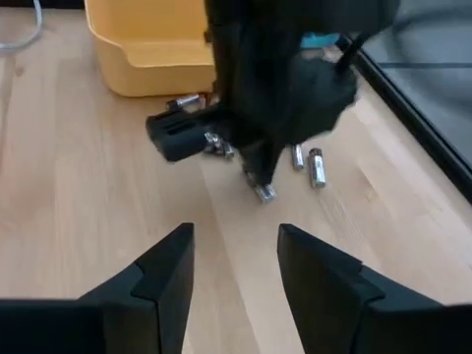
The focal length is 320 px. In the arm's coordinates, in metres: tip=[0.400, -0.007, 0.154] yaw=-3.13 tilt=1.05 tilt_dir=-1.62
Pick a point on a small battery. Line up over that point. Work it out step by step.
Small battery: pixel (317, 163)
Where the gripper would land: (198, 339)
Gap right in the picture ≈ 0.122 m
Gap up in the picture ≈ 0.172 m
Picture right, in the arm's axes = (cos(yaw), sin(yaw)) = (cos(-3.13), sin(-3.13)) = (-1.000, -0.012)
Picture up, in the arm's axes = (-sin(yaw), cos(yaw)) = (0.012, -1.000)
Move = gap right × picture right + gap up × picture up = 0.122 × (-1.000, -0.012) + 0.172 × (0.012, -1.000) = (-0.120, -0.173) m
New position = tip + move = (0.400, -0.007) + (-0.120, -0.173) = (0.280, -0.180) m
Distance to move = √((-0.120)² + (-0.173)²) = 0.211 m
Lined up already (within 0.02 m)? 0.211 ≥ 0.02, so no
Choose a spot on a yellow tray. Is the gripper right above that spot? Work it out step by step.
Yellow tray: pixel (133, 20)
Where the gripper would land: (198, 339)
Gap right in the picture ≈ -0.094 m
Gap up in the picture ≈ 0.351 m
Picture right, in the arm's axes = (cos(yaw), sin(yaw)) = (cos(-3.13), sin(-3.13)) = (-1.000, -0.012)
Picture up, in the arm's axes = (-sin(yaw), cos(yaw)) = (0.012, -1.000)
Move = gap right × picture right + gap up × picture up = -0.094 × (-1.000, -0.012) + 0.351 × (0.012, -1.000) = (0.098, -0.350) m
New position = tip + move = (0.400, -0.007) + (0.098, -0.350) = (0.498, -0.357) m
Distance to move = √(0.098² + (-0.350)²) = 0.363 m
Lined up (within 0.02 m)? 0.363 ≥ 0.02, so no
